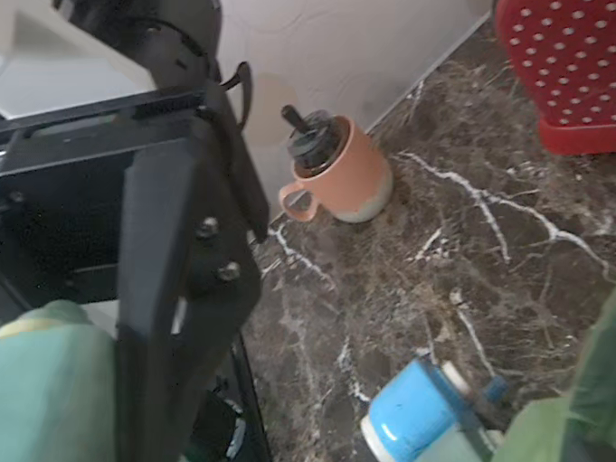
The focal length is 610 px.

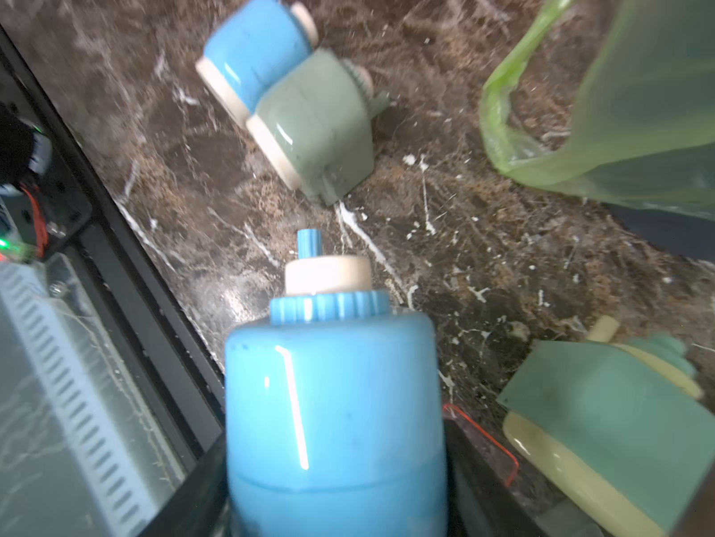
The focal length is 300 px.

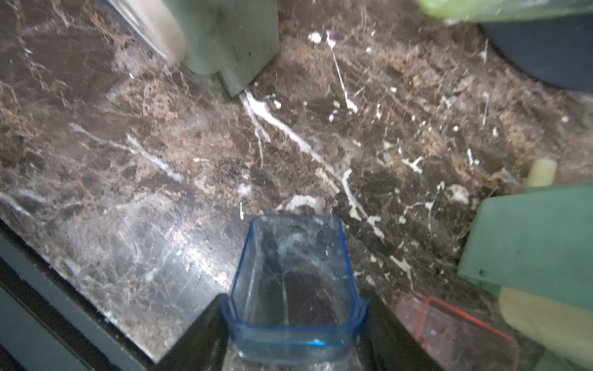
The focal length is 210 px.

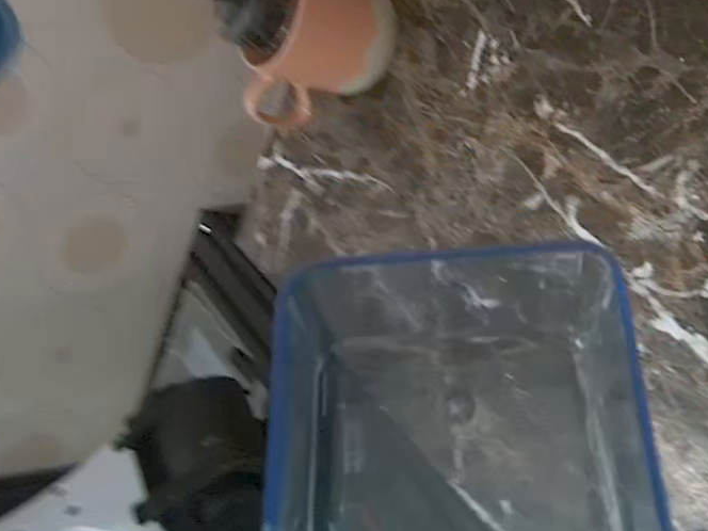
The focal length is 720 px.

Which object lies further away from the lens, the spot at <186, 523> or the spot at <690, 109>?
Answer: The spot at <186, 523>.
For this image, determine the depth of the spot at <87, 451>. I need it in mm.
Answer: 841 mm.
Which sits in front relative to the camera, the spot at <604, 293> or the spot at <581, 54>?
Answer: The spot at <604, 293>.
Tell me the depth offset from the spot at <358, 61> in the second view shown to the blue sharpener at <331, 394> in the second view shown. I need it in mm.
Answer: -206 mm.
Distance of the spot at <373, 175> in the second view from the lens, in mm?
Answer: 249 mm.
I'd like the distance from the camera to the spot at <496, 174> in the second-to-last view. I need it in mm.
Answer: 145 mm.
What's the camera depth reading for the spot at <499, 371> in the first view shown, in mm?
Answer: 521 mm.
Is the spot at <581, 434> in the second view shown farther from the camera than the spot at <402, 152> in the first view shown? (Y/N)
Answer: N.
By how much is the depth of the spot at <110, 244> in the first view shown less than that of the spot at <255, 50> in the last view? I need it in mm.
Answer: 312 mm.
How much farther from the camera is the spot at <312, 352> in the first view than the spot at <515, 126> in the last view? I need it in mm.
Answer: 222 mm.
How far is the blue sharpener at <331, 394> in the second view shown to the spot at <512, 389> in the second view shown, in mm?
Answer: 175 mm.
